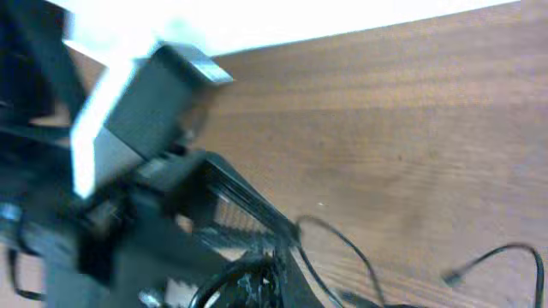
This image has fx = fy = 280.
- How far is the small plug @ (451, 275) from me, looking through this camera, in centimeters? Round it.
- 33 cm from the camera.
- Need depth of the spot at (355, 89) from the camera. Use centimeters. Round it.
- About 46 cm from the camera.
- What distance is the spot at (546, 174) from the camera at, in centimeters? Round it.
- It's 31 cm away.
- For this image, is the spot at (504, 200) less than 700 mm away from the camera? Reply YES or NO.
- YES
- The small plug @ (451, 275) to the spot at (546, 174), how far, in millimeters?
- I get 155 mm.
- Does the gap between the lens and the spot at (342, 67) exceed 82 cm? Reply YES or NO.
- NO
